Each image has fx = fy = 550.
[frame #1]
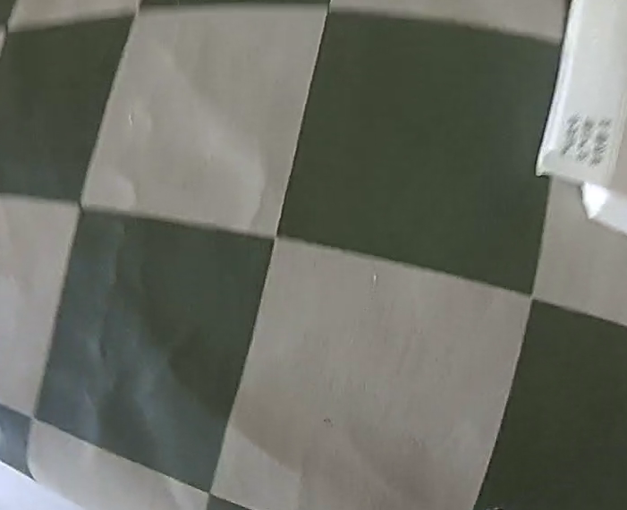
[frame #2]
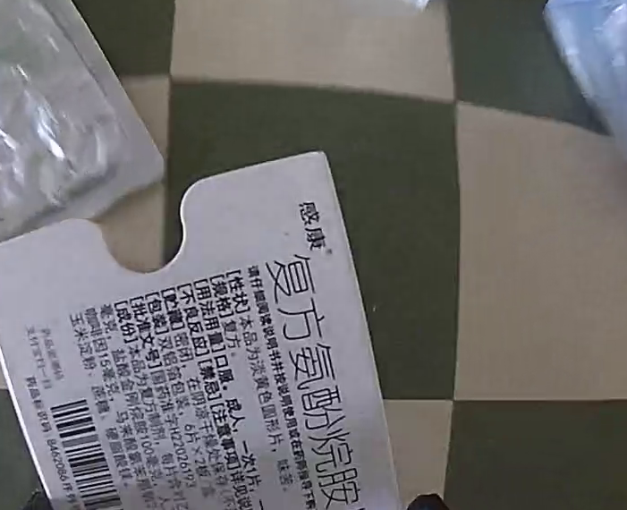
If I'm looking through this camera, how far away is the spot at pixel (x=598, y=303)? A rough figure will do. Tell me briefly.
The depth is 19 cm.
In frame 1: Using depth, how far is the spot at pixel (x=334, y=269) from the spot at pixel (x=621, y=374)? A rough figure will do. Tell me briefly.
Somewhere around 7 cm.
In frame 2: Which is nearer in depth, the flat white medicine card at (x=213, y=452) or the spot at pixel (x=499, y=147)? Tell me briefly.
The flat white medicine card at (x=213, y=452) is closer.
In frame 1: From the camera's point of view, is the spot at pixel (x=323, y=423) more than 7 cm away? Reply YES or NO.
YES
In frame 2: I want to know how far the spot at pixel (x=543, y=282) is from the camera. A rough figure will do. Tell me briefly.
The camera is 19 cm from the spot at pixel (x=543, y=282).
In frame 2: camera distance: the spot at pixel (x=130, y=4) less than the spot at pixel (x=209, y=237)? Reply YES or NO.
NO
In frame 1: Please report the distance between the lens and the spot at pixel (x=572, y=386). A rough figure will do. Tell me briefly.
Roughly 11 cm from the viewpoint.
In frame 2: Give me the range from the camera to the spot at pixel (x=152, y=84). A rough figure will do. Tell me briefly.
About 17 cm.
